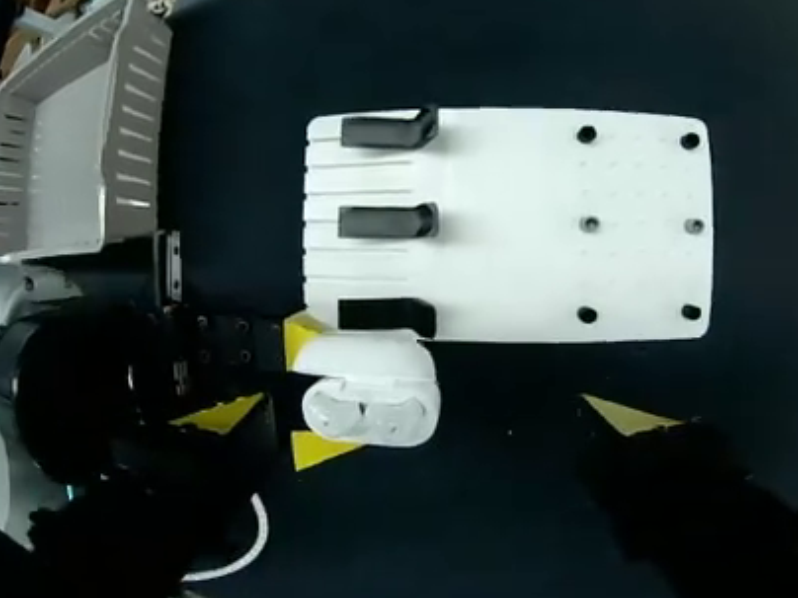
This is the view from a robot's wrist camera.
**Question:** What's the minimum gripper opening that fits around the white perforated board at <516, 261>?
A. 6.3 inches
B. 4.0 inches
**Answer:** A

